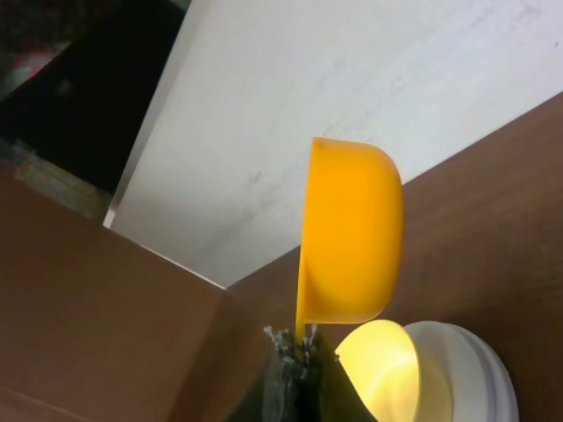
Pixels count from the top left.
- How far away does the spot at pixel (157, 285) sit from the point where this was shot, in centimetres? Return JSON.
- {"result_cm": 103.9}
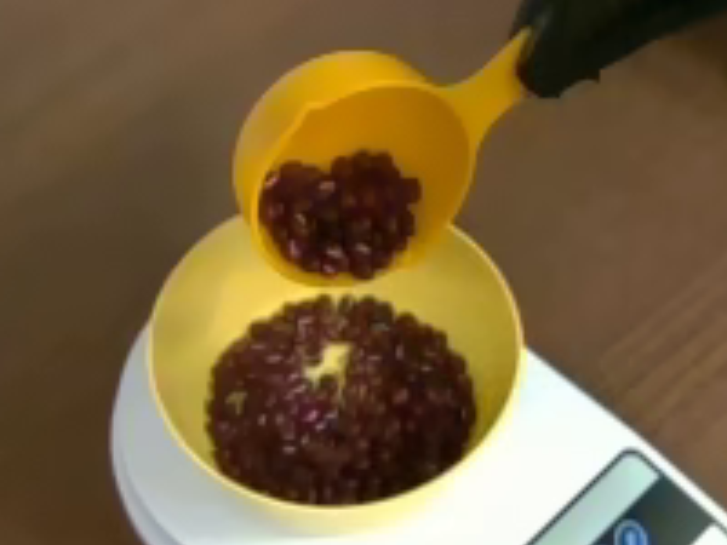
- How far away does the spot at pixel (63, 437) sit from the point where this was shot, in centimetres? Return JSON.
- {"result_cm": 45.3}
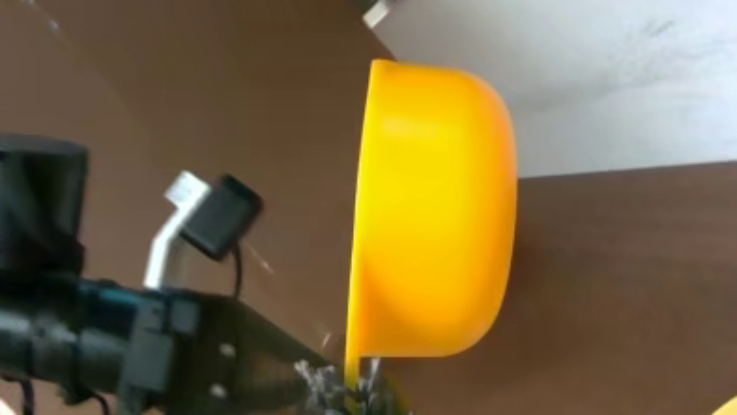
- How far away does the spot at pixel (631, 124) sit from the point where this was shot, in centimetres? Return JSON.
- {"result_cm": 72.4}
